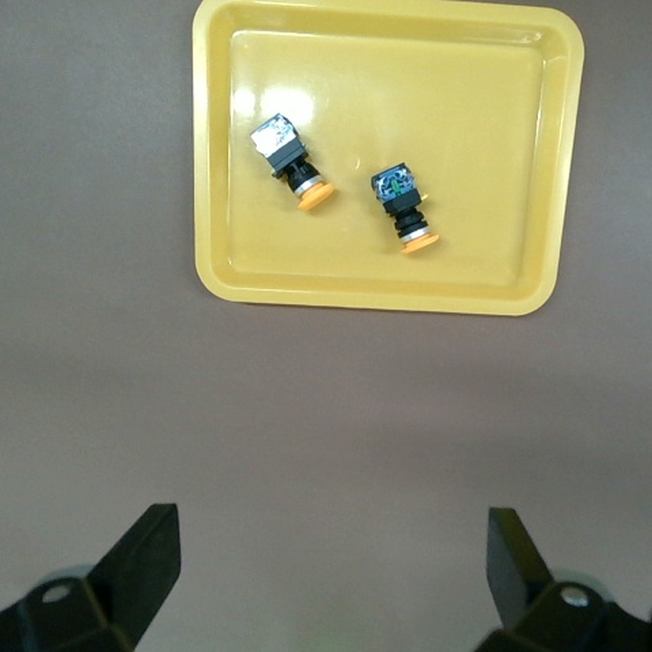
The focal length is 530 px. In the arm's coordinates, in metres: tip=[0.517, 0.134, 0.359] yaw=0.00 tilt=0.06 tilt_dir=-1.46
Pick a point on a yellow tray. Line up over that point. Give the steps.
Yellow tray: at (455, 88)
Going straight down, the gripper lands at: (355, 323)
Offset right in the image ≈ 0.094 m
Offset up in the image ≈ 0.218 m
Image right, in the arm's axes = (cos(yaw), sin(yaw)) = (cos(0.00), sin(0.00)) = (1.000, 0.000)
Image up, in the arm's axes = (-sin(yaw), cos(yaw)) = (0.000, 1.000)
Move = offset right × image right + offset up × image up = 0.094 × (1.000, 0.000) + 0.218 × (0.000, 1.000) = (0.094, 0.218) m
Target = tip + move = (0.517, 0.134) + (0.094, 0.218) = (0.611, 0.352) m
Length of the move = √(0.094² + 0.218²) = 0.237 m
Lined up to begin with (within 0.02 m)? 0.237 ≥ 0.02, so no
